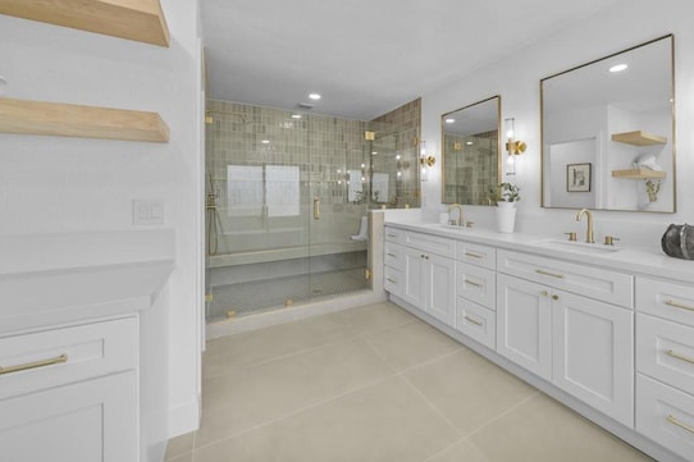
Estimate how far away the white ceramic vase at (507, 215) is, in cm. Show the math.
Opposite edges: (506, 201), (504, 233)
Physical size ≈ 26.8 cm
Size in the image = √((506 - 504)² + (233 - 201)²) = 32 px
Focal length ≈ 300 px
Distance from the camera = focal length × physical size / size in the image = 300 × 26.8 / 32 = 251.2 cm
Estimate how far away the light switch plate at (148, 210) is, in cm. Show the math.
Opposite edges: (132, 212), (164, 212)
Physical size ≈ 15.8 cm
Size in the image = 164 - 132 = 32 px
Distance from the camera = focal length × physical size / size in the image = 300 × 15.8 / 32 = 148.1 cm
